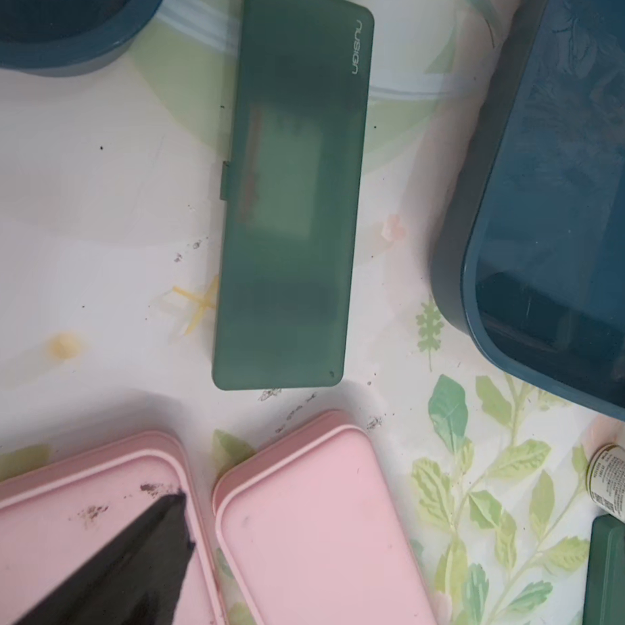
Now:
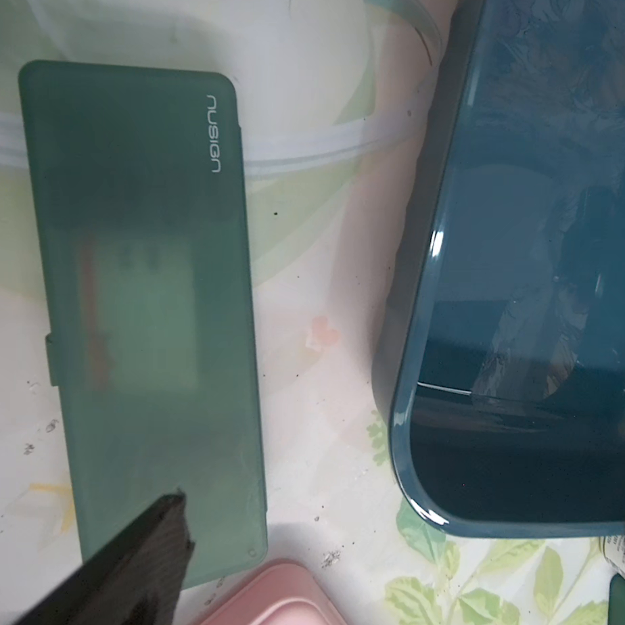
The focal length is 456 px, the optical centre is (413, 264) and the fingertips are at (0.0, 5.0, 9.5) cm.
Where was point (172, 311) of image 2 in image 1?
[302, 173]
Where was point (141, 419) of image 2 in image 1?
[268, 248]
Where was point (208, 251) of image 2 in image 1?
[334, 135]
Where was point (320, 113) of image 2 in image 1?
[415, 62]
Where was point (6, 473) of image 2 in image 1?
[158, 273]
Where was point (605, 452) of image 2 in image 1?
[600, 382]
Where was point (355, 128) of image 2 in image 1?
[437, 80]
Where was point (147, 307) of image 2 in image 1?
[287, 165]
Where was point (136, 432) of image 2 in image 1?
[263, 257]
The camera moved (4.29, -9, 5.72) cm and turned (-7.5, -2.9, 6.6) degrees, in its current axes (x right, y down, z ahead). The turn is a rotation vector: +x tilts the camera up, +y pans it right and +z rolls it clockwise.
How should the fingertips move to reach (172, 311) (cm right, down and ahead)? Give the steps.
Same point in image 1: (302, 173)
Lens distortion: small
With the camera's turn undone = (302, 173) rotated by (7.5, 2.9, -6.6) degrees = (309, 123)
Parallax in y = 123 - 311 = -188 px
Pixels from centre = 123 - 264 = -141 px
Depth = (focal length * move down - pixels from centre * move ahead) / parallax = (456 * (-9) - (-141) * 5.72) / (-188) = (-4104 - (-806.52)) / (-188) = -3297.48 / (-188) = 17.5 cm
Right of the camera = (x - centre x) * depth / focal length = (172 - 413) * 17.5 / 456 = -9.2 cm
Down from the camera = (y - centre y) * depth / focal length = (311 - 264) * 17.5 / 456 = 1.8 cm
From the fingertips = (right, down, depth) - fingertips = (-9.2, 1.8, 17.5) - (0.0, 5.0, 9.5) = (-9.2, -3.2, 8.0) cm
Is that point where the fingertips would close? no
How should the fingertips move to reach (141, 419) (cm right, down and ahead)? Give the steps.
Same point in image 1: (268, 248)
Lens distortion: small
With the camera's turn undone = (268, 248) rotated by (7.5, 2.9, -6.6) degrees = (287, 204)
Parallax in y = 204 - 419 = -215 px
Pixels from centre = 204 - 264 = -60 px
Depth = (focal length * move down - pixels from centre * move ahead) / parallax = (456 * (-9) - (-60) * 5.72) / (-215) = (-4104 - (-343.2)) / (-215) = -3760.8 / (-215) = 17.5 cm
Right of the camera: about -10.4 cm
Down from the camera: about 5.6 cm
From the fingertips = (right, down, depth) - fingertips = (-10.4, 5.6, 17.5) - (0.0, 5.0, 9.5) = (-10.4, 0.6, 8.0) cm
Is that point where the fingertips would close? no
